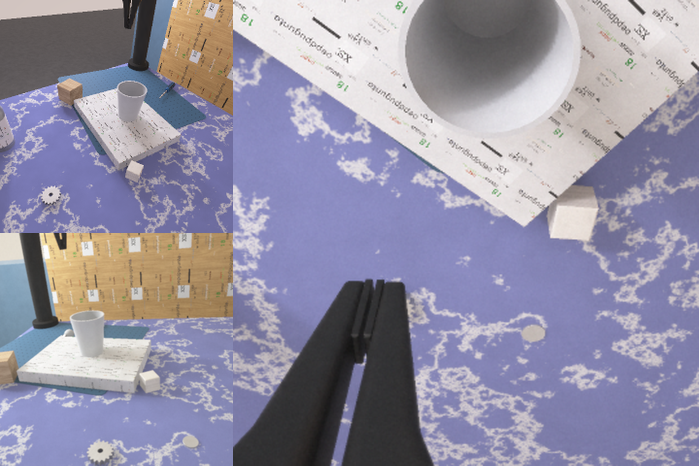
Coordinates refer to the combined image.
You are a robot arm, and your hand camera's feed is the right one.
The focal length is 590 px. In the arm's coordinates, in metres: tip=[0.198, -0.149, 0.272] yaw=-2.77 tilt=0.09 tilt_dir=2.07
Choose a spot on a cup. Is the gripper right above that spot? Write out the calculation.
Cup: pixel (490, 62)
Where the gripper would land: (428, 15)
Gap right in the picture ≈ 0.030 m
Gap up in the picture ≈ -0.028 m
Picture right, in the arm's axes = (cos(yaw), sin(yaw)) = (cos(-2.77), sin(-2.77)) = (-0.932, -0.363)
Picture up, in the arm's axes = (-sin(yaw), cos(yaw)) = (0.363, -0.932)
Move = gap right × picture right + gap up × picture up = 0.030 × (-0.932, -0.363) + (-0.028) × (0.363, -0.932) = (-0.038, 0.015) m
New position = tip + move = (0.198, -0.149) + (-0.038, 0.015) = (0.160, -0.134) m
Length of the move = √((-0.038)² + 0.015²) = 0.041 m
Lined up (within 0.02 m)? 0.041 ≥ 0.02, so no
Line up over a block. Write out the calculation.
Block: pixel (573, 214)
Where the gripper would land: (428, 15)
Gap right in the picture ≈ 0.092 m
Gap up in the picture ≈ -0.149 m
Picture right, in the arm's axes = (cos(yaw), sin(yaw)) = (cos(-2.77), sin(-2.77)) = (-0.932, -0.363)
Picture up, in the arm's axes = (-sin(yaw), cos(yaw)) = (0.363, -0.932)
Move = gap right × picture right + gap up × picture up = 0.092 × (-0.932, -0.363) + (-0.149) × (0.363, -0.932) = (-0.140, 0.105) m
New position = tip + move = (0.198, -0.149) + (-0.140, 0.105) = (0.058, -0.044) m
Length of the move = √((-0.140)² + 0.105²) = 0.175 m
Already lined up (within 0.02 m)? 0.175 ≥ 0.02, so no
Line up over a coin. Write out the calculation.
Coin: pixel (533, 333)
Where the gripper would land: (428, 15)
Gap right in the picture ≈ 0.076 m
Gap up in the picture ≈ -0.304 m
Picture right, in the arm's axes = (cos(yaw), sin(yaw)) = (cos(-2.77), sin(-2.77)) = (-0.932, -0.363)
Picture up, in the arm's axes = (-sin(yaw), cos(yaw)) = (0.363, -0.932)
Move = gap right × picture right + gap up × picture up = 0.076 × (-0.932, -0.363) + (-0.304) × (0.363, -0.932) = (-0.181, 0.256) m
New position = tip + move = (0.198, -0.149) + (-0.181, 0.256) = (0.017, 0.107) m
Length of the move = √((-0.181)² + 0.256²) = 0.314 m
Already lined up (within 0.02 m)? 0.314 ≥ 0.02, so no
